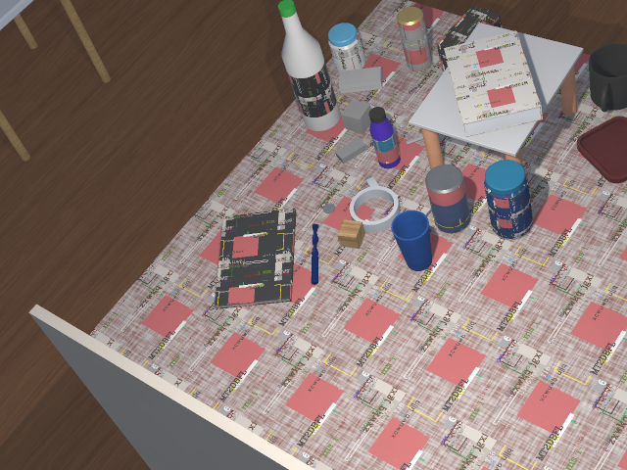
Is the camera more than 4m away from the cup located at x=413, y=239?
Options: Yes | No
No

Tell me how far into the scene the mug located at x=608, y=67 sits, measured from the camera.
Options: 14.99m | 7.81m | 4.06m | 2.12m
2.12m

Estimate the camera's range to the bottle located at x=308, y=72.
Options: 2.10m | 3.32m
2.10m

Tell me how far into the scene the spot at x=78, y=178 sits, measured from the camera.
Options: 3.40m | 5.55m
3.40m

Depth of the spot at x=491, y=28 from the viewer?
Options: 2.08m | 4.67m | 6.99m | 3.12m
2.08m

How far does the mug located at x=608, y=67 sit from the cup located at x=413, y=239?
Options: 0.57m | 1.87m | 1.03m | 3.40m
0.57m

